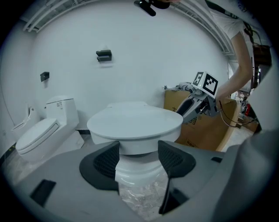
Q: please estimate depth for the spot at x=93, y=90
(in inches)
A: 28.3 in
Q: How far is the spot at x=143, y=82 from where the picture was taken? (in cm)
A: 81.1 cm
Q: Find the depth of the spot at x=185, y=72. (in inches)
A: 34.0 in
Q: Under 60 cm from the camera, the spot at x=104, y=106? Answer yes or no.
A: no
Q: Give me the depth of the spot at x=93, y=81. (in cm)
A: 68.5 cm
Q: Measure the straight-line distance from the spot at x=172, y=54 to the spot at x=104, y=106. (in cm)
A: 124.0 cm
